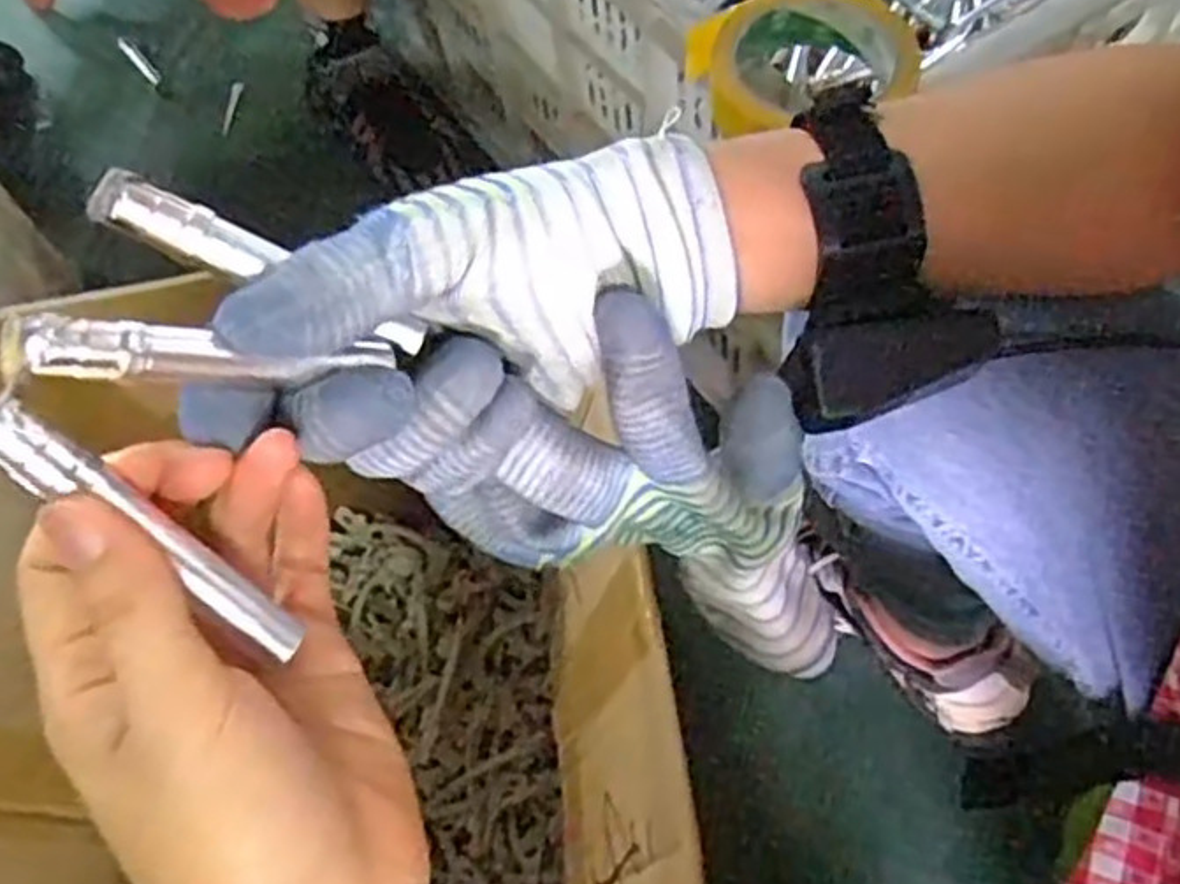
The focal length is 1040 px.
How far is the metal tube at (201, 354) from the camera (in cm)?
25.8
